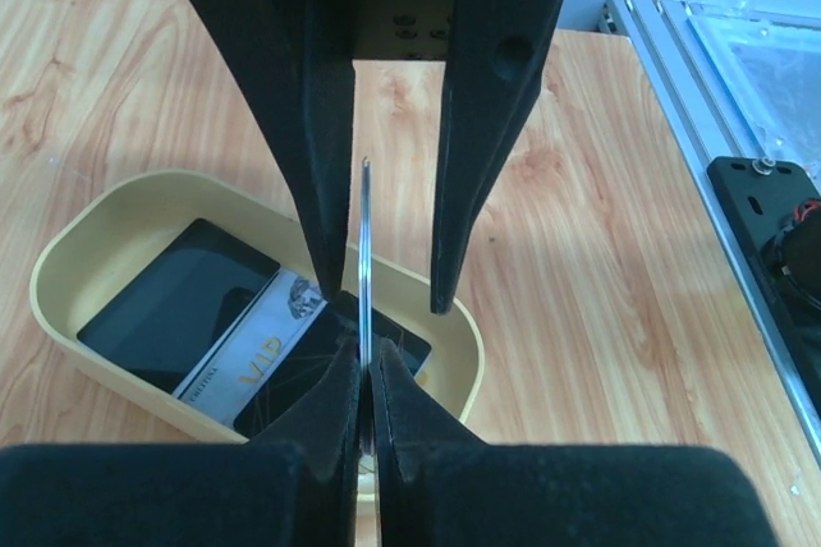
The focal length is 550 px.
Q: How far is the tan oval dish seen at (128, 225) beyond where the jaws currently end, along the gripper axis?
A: 11.0 cm
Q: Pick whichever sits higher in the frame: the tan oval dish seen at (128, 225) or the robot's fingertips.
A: the tan oval dish seen at (128, 225)
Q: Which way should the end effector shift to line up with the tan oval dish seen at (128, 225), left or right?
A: left
